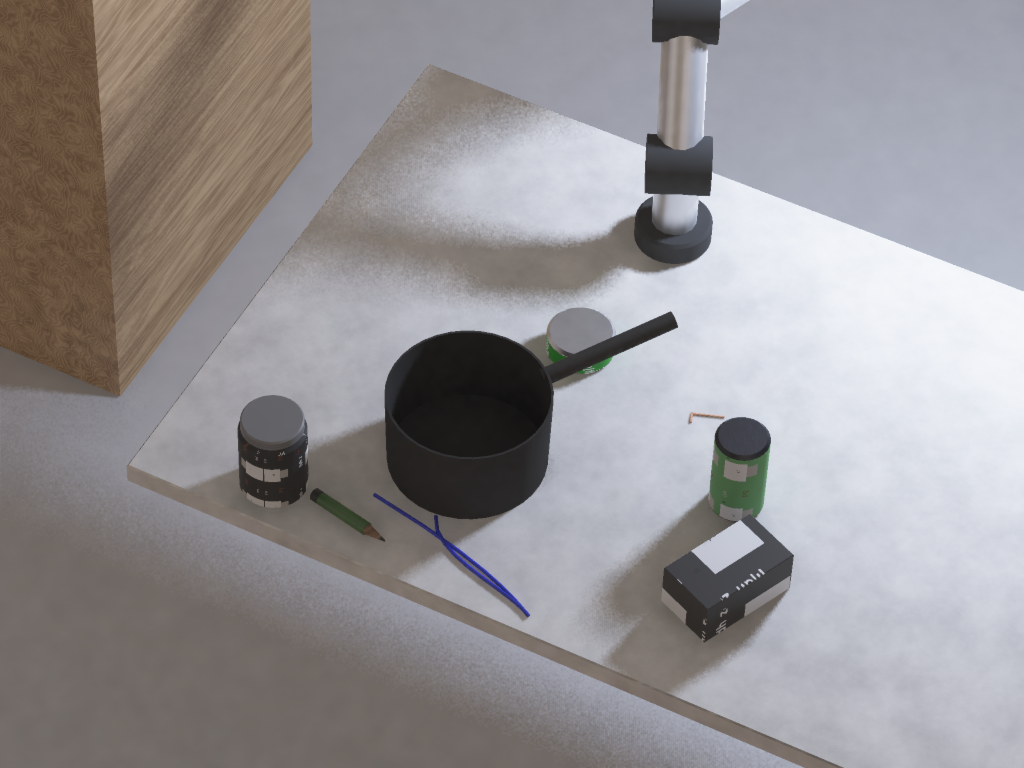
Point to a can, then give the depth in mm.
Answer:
(739, 468), 4815 mm

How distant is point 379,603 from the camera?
5.705m

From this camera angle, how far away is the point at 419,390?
16.308 ft

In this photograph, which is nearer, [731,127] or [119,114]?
[119,114]

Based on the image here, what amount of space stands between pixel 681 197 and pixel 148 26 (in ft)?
2.817

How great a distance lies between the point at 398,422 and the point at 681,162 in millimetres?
476

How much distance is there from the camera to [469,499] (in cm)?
485.7

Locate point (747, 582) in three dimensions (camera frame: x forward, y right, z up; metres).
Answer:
(4.755, 0.271, -0.229)

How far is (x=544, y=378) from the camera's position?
16.055ft

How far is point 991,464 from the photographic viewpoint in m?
4.963

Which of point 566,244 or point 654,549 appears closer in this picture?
point 654,549

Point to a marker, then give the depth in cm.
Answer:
[344,513], 486.7 cm

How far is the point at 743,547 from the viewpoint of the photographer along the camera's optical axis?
4.789m

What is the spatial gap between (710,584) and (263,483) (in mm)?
542

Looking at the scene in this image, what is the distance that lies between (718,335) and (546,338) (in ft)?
0.711

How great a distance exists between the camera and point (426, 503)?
4.884 m

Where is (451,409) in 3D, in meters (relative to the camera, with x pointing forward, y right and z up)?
(4.991, -0.073, -0.031)

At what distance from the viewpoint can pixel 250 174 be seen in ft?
19.941

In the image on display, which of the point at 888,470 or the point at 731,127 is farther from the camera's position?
the point at 731,127
